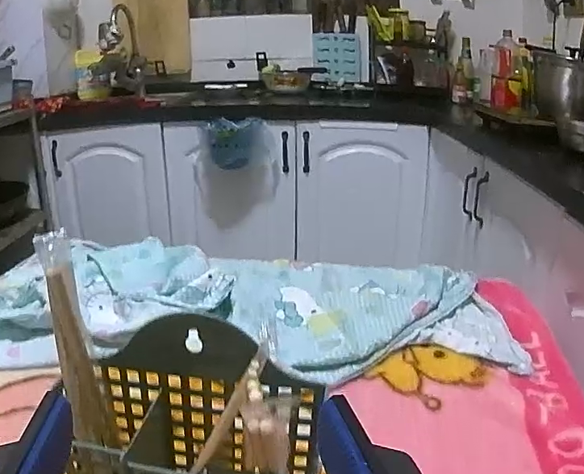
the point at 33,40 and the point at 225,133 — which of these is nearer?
the point at 225,133

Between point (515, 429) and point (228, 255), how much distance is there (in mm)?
1283

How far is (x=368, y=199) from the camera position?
1.53 m

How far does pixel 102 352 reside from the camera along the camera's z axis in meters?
0.51

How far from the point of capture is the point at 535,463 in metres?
0.38

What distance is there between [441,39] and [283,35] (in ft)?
2.07

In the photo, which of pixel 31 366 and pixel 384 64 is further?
pixel 384 64

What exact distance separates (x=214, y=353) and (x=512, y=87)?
1550 millimetres

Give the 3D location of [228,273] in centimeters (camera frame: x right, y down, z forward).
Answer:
(-8.3, 4.8, 65.0)

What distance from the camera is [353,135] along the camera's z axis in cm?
146.7

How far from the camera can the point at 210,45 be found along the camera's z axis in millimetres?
1911

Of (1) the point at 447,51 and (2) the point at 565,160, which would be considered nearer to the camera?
(2) the point at 565,160

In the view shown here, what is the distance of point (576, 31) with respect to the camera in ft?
4.54

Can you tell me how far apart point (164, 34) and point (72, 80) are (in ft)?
1.41

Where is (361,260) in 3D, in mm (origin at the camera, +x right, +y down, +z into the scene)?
(229, 75, 1613)

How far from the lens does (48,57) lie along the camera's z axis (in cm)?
166.4

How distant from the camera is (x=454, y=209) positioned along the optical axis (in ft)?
4.14
